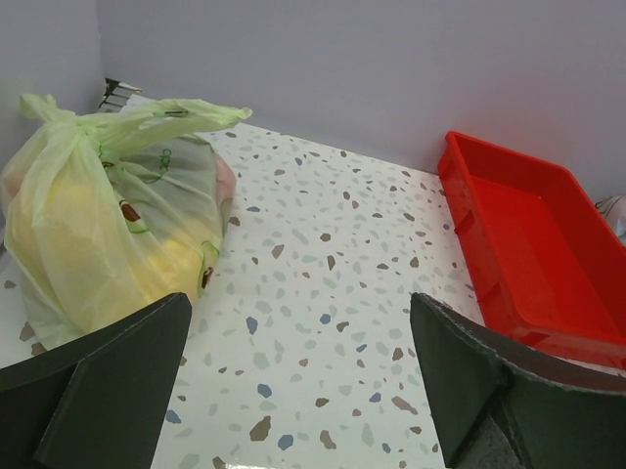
**Nearer to camera: the spot at pixel (559, 240), or the spot at pixel (62, 269)? Answer in a sentence.**
Comparing the spot at pixel (559, 240) and the spot at pixel (62, 269), the smaller distance from the camera belongs to the spot at pixel (62, 269).

**How far from the camera would you say the spot at pixel (162, 402) is? No need to be exact. Answer in a sentence.**
Along the camera's viewing axis, the spot at pixel (162, 402) is 12 centimeters out.

**Given the spot at pixel (64, 40) and the spot at pixel (333, 132), return the one farther from the camera. Answer in a sentence.**
Between the spot at pixel (64, 40) and the spot at pixel (333, 132), the one lying at greater depth is the spot at pixel (333, 132).

**Depth reading at the spot at pixel (188, 21)? No need to be exact. Answer in a sentence.**
The z-distance from the camera to the spot at pixel (188, 21) is 60 centimeters.

**How far into the scene is the spot at pixel (214, 324), counting from the camera? No need to be exact. Answer in a sentence.**
Along the camera's viewing axis, the spot at pixel (214, 324) is 41 centimeters out.

**What is the Euclidean distance between the spot at pixel (62, 269) and the spot at pixel (64, 40)? No need to be exact. Answer in a sentence.**
The vector from the spot at pixel (62, 269) to the spot at pixel (64, 40) has a length of 40 centimeters.

